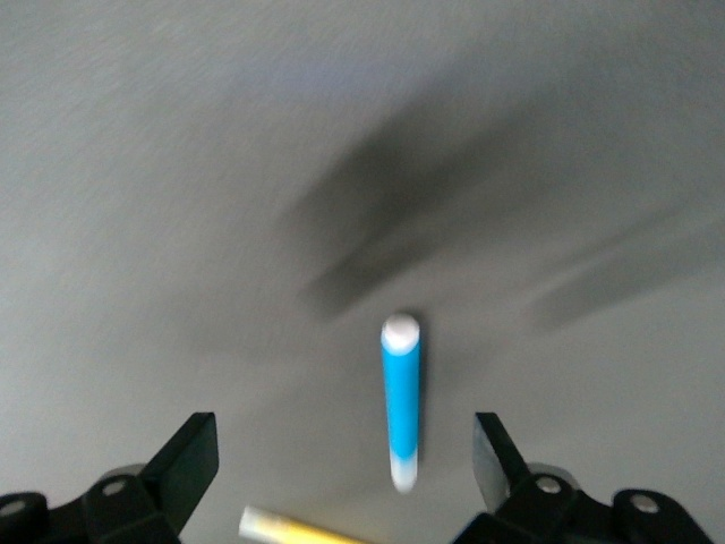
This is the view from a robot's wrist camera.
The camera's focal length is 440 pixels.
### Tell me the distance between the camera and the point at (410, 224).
About 14.2 centimeters.

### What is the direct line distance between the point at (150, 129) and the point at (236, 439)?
About 18.0 centimeters.

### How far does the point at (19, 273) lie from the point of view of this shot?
About 16.8 centimeters.

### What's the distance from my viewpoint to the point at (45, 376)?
About 21.6 centimeters.

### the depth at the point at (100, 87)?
About 11.9 centimeters.

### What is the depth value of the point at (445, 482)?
About 26.4 centimeters.

